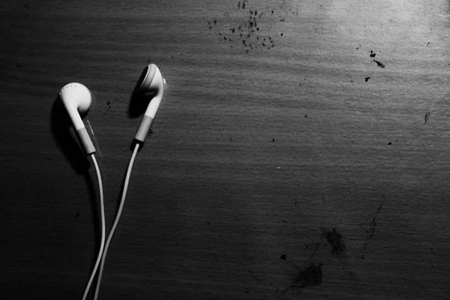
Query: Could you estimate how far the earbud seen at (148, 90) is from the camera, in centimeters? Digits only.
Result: 31.2
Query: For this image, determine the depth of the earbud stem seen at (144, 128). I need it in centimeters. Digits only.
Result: 30.9
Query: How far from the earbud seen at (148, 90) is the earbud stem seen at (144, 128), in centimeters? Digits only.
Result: 1.9
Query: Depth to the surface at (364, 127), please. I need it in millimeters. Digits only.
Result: 313
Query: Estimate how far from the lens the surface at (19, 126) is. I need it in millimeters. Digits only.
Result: 316
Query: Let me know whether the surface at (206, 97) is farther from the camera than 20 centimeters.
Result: yes
